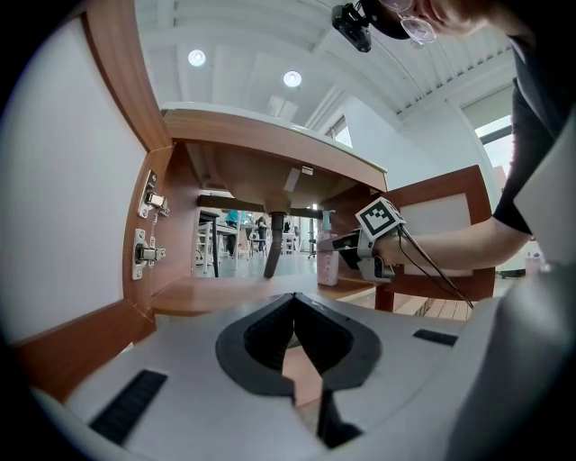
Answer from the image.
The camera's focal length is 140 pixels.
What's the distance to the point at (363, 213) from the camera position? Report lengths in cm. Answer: around 25.1 cm
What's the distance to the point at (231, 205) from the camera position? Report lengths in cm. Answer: around 51.1 cm
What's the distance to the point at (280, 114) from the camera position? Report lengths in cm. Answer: around 408.3 cm
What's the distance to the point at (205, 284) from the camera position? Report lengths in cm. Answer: around 28.8 cm
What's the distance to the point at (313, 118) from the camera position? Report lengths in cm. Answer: around 387.4 cm
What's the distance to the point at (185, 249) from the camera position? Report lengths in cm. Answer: around 34.9 cm
